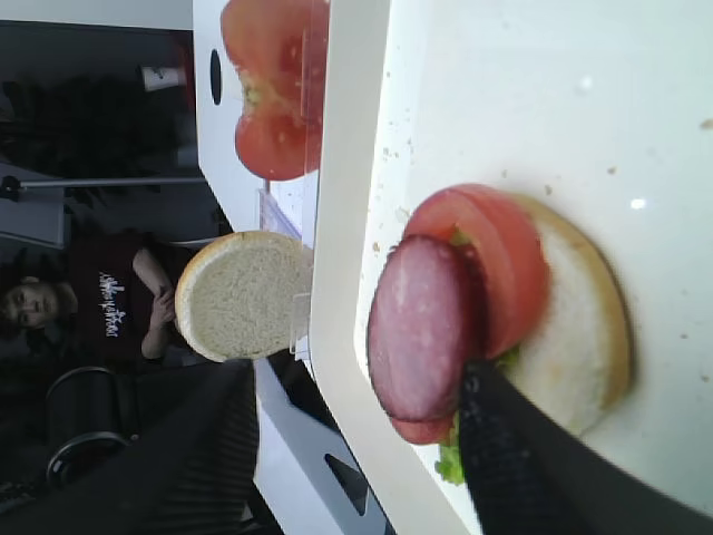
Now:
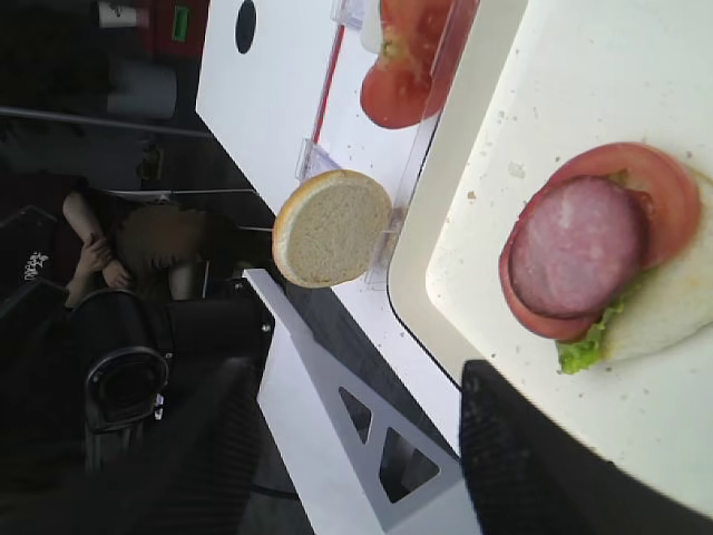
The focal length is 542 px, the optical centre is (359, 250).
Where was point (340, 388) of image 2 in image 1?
[326, 455]
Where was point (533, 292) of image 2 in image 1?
[383, 387]
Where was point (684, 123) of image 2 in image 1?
[538, 148]
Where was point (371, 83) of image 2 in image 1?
[242, 136]
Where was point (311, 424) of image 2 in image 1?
[301, 496]
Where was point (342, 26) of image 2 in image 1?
hidden
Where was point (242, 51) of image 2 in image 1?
[216, 103]
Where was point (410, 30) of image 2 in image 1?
[270, 70]
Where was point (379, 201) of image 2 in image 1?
[296, 259]
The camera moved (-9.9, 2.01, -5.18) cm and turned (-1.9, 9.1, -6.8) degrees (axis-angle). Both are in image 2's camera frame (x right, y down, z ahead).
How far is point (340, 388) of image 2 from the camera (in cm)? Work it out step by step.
Match in image 1: (326, 455)
Lens distortion: small
Without the rotation = (326, 455) rotated by (1.9, -9.1, 6.8) degrees = (216, 429)
Shift in x = 216 - 340 = -124 px
Pixels from centre = 216 - 359 = -143 px
Depth = (focal length * move right - pixels from centre * move ahead) / shift = (542 * (-9.9) - (-143) * (-5.18)) / (-124) = (-5365.8 - 740.74) / (-124) = -6106.54 / (-124) = 49.2 cm
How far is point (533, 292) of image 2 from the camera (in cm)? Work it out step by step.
Match in image 1: (383, 387)
Lens distortion: small
Without the rotation = (383, 387) rotated by (1.9, -9.1, 6.8) degrees = (282, 366)
Shift in x = 282 - 533 = -251 px
Pixels from centre = 282 - 359 = -77 px
Depth = (focal length * move right - pixels from centre * move ahead) / shift = (542 * (-9.9) - (-77) * (-5.18)) / (-251) = (-5365.8 - 398.86) / (-251) = -5764.66 / (-251) = 23.0 cm
